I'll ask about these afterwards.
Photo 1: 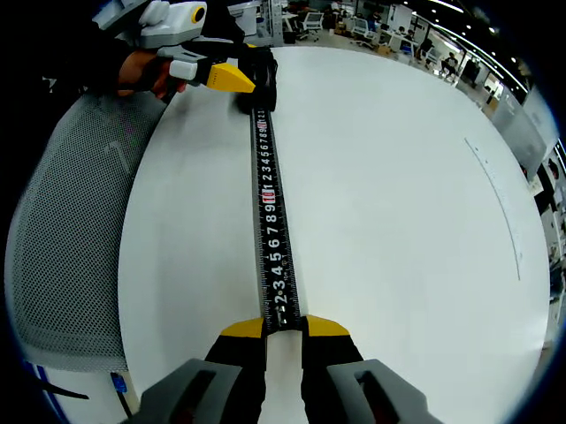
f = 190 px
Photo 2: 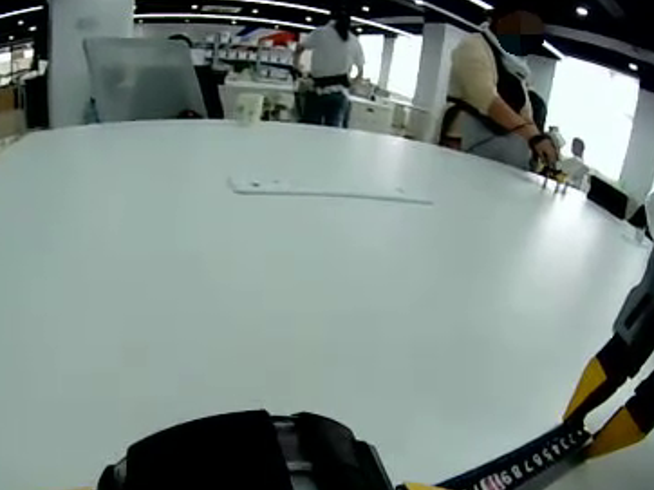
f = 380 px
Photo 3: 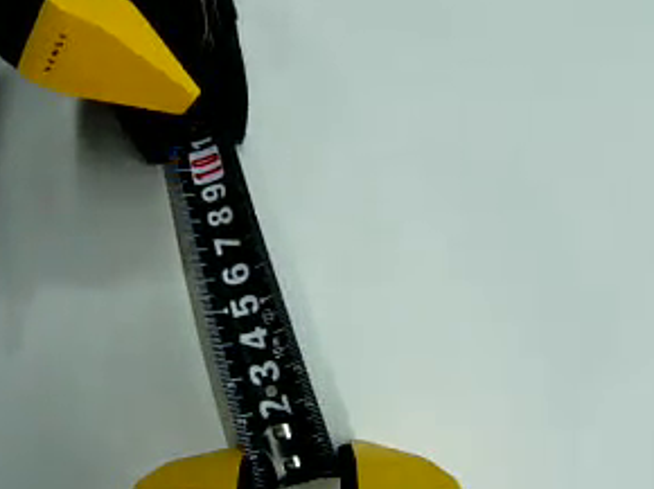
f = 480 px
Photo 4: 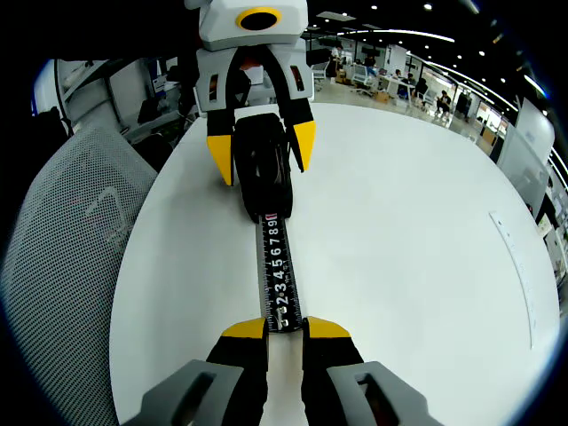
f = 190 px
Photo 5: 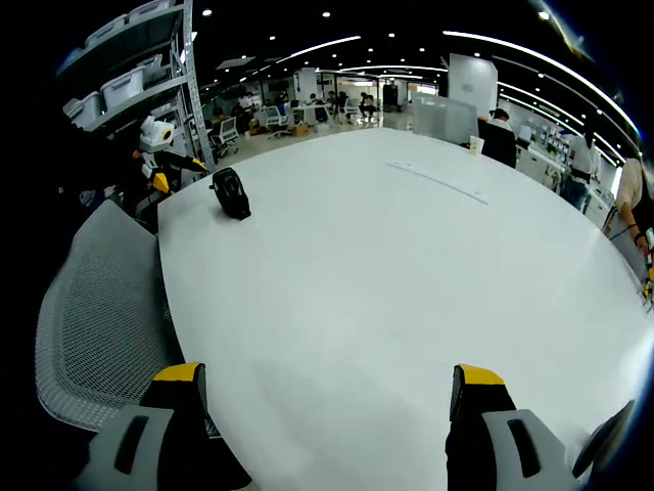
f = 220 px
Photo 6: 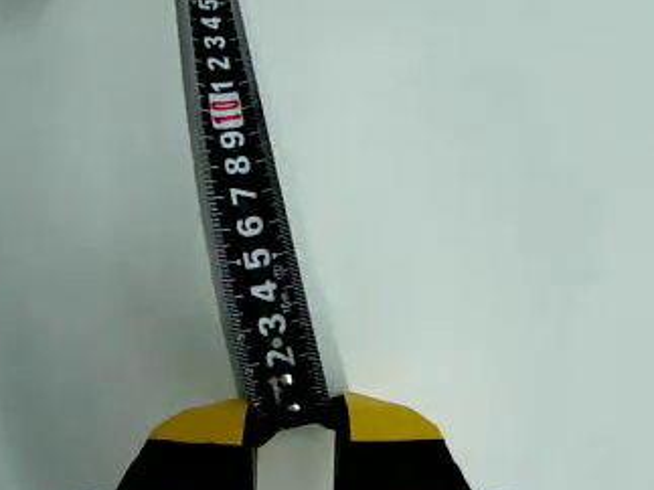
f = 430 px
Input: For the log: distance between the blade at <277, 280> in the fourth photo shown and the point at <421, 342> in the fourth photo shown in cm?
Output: 13.8 centimetres
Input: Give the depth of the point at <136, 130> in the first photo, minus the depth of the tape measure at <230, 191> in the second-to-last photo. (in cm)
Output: -13.5 centimetres
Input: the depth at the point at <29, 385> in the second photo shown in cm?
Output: 15.4 centimetres
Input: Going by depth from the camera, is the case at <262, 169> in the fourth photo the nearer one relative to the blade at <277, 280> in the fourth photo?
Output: no
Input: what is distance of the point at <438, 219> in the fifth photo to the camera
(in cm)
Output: 34.1 centimetres
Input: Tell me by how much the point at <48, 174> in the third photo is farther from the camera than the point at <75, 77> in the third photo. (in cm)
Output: 5.4 centimetres
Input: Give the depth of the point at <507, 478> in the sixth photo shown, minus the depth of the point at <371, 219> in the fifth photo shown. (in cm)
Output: -20.9 centimetres
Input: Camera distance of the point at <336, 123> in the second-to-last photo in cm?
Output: 437.6 centimetres
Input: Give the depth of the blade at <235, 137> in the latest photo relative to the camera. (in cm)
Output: 12.5 centimetres
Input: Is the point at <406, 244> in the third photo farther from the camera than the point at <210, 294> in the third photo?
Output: yes
